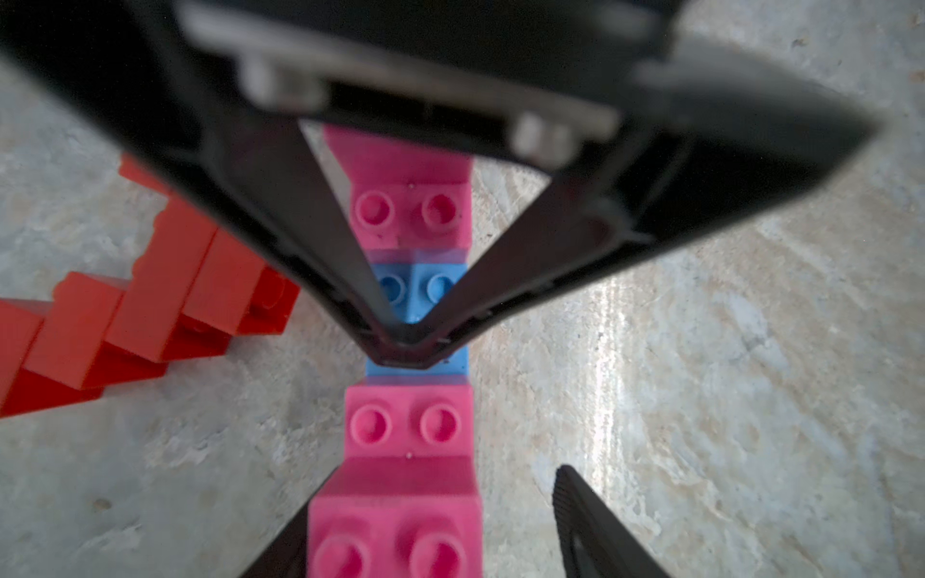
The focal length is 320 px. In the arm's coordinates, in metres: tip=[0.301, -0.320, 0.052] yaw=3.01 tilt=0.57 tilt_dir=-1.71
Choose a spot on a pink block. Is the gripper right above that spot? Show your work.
Pink block: pixel (396, 510)
Where the gripper would land: (456, 477)
Gap right in the picture ~ -0.010 m
Gap up in the picture ~ 0.010 m, after correcting for the viewing angle (in raw pixels, the point is below the landing spot)
Picture right, in the arm's axes = (cos(yaw), sin(yaw)) = (cos(3.01), sin(3.01)) = (-0.991, 0.131)
Picture up, in the arm's axes = (-sin(yaw), cos(yaw)) = (-0.131, -0.991)
Move = gap right * picture right + gap up * picture up = -0.010 * (-0.991, 0.131) + 0.010 * (-0.131, -0.991) = (0.009, -0.011) m
Goal = tip + move = (0.301, -0.320) + (0.009, -0.011) = (0.310, -0.331) m
Length of the move = sqrt(0.009**2 + (-0.011)**2) = 0.014 m
Lined up (within 0.02 m)? 0.014 < 0.02, so yes
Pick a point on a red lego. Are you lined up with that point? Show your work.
Red lego: pixel (242, 297)
Where the gripper would land: (456, 477)
Gap right in the picture ~ -0.069 m
Gap up in the picture ~ 0.050 m
Picture right, in the arm's axes = (cos(yaw), sin(yaw)) = (cos(3.01), sin(3.01)) = (-0.991, 0.131)
Picture up, in the arm's axes = (-sin(yaw), cos(yaw)) = (-0.131, -0.991)
Move = gap right * picture right + gap up * picture up = -0.069 * (-0.991, 0.131) + 0.050 * (-0.131, -0.991) = (0.062, -0.059) m
Goal = tip + move = (0.301, -0.320) + (0.062, -0.059) = (0.363, -0.379) m
Length of the move = sqrt(0.062**2 + (-0.059)**2) = 0.086 m
Lined up (within 0.02 m)? 0.086 >= 0.02, so no
